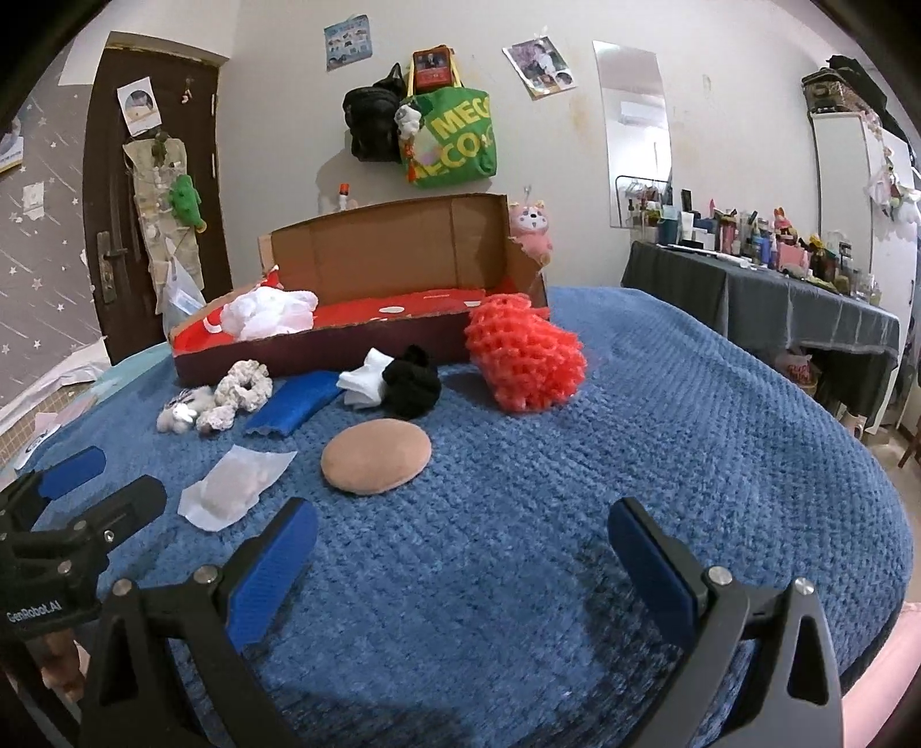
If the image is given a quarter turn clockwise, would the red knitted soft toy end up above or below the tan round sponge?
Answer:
below
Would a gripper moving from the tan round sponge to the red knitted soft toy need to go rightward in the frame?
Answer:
yes
